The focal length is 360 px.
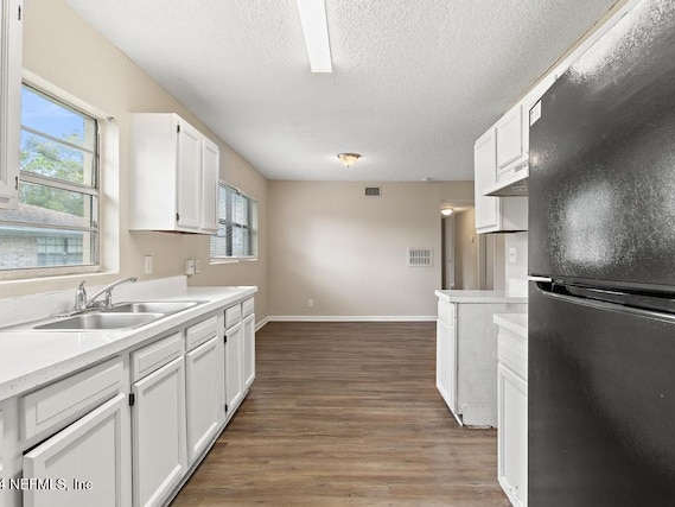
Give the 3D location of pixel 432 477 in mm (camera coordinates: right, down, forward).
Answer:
(525, 1239, 2000)

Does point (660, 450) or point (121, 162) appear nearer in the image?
point (660, 450)

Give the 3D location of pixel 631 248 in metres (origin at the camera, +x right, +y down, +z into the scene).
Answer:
(0.47, -0.01, 0.58)

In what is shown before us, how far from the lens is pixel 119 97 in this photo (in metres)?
2.34

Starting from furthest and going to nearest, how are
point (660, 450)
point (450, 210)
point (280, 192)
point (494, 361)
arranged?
1. point (450, 210)
2. point (280, 192)
3. point (494, 361)
4. point (660, 450)

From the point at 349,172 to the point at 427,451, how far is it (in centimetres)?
446

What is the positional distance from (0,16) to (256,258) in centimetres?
470

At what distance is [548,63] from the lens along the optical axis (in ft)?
8.11

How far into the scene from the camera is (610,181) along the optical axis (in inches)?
24.8

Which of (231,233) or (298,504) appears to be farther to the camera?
(231,233)

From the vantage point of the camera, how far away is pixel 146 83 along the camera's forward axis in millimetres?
2649

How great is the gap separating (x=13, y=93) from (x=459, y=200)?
248 inches

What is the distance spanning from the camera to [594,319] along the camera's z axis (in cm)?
69

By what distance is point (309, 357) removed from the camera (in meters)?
4.30

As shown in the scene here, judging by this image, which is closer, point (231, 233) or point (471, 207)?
point (231, 233)

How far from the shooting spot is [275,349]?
4660 mm

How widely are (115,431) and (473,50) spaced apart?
276 cm

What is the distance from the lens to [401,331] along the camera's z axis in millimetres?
5714

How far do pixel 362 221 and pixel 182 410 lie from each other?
5.13 m

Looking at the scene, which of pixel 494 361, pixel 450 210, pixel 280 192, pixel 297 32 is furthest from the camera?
pixel 450 210

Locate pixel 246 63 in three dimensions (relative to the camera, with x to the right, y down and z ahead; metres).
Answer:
(-0.63, -1.30, 2.49)

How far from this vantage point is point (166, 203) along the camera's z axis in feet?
7.95

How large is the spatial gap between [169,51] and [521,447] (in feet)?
9.62
